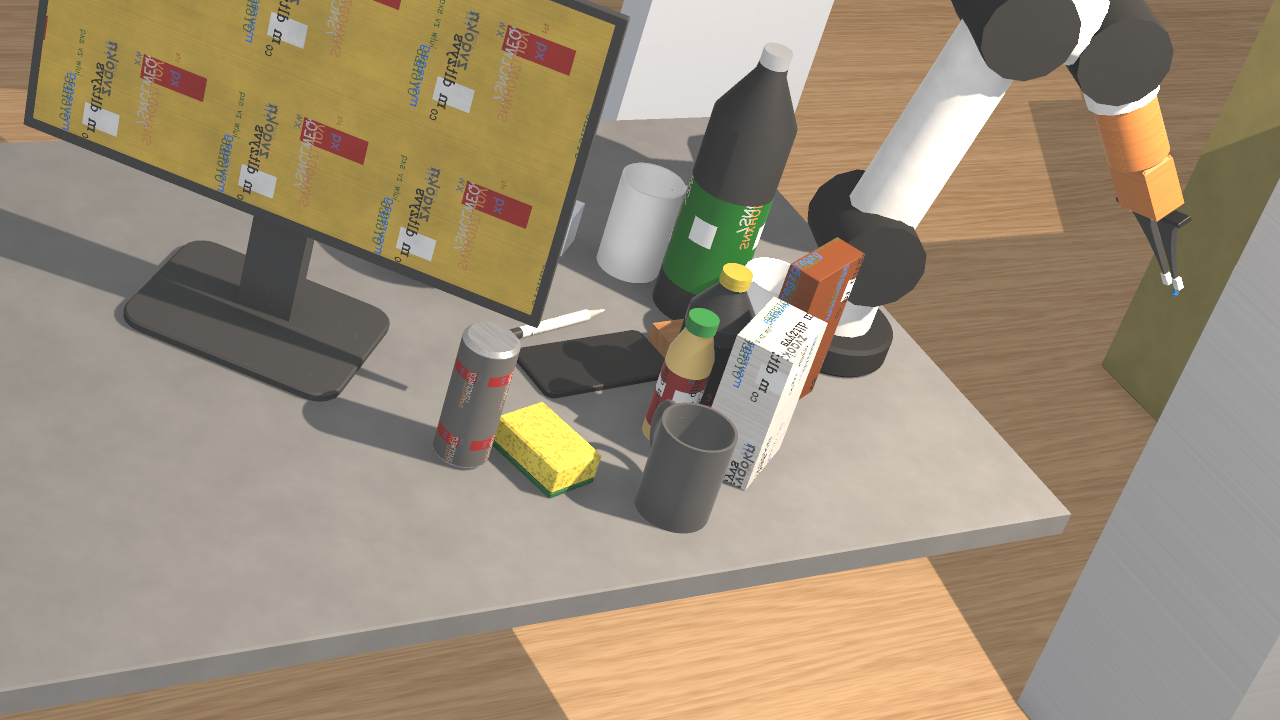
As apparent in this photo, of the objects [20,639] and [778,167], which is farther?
[778,167]

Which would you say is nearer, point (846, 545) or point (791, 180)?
point (846, 545)

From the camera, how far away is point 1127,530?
2.871 metres

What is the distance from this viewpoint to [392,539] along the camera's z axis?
1.936m

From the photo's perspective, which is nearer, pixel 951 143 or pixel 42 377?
pixel 42 377

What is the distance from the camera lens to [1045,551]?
339.6cm

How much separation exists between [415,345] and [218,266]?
0.680 feet

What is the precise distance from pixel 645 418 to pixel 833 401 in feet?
0.775

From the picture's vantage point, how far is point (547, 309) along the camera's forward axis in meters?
2.289

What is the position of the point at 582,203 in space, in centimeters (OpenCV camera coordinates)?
(-6.1, -16.7, 238.2)

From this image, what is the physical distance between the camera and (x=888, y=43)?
186.30 inches

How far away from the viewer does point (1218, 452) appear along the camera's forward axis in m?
2.725

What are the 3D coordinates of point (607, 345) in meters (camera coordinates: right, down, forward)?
(-0.033, -0.015, 2.250)

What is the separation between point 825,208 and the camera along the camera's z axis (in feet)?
7.539

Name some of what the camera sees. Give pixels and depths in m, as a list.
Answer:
- mug [684,465]: 2.005 m
- marker [555,323]: 2.255 m

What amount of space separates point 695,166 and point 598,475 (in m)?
0.367

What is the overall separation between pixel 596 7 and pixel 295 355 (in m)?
0.465

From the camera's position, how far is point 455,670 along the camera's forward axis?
111.99 inches
